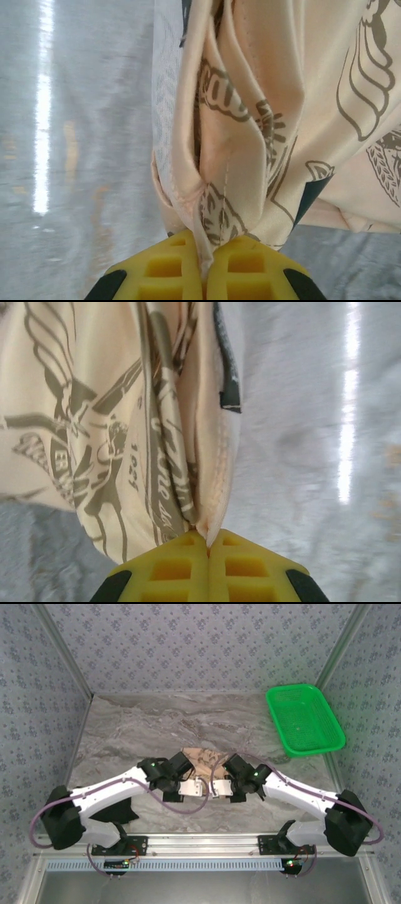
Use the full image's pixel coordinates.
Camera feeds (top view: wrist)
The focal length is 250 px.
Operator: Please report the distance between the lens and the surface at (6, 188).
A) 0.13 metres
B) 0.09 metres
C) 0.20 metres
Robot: A
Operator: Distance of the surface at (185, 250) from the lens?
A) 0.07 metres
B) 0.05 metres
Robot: A
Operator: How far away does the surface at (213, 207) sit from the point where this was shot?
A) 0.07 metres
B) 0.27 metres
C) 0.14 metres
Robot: A
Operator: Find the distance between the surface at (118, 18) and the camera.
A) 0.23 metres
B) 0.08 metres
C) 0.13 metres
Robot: C
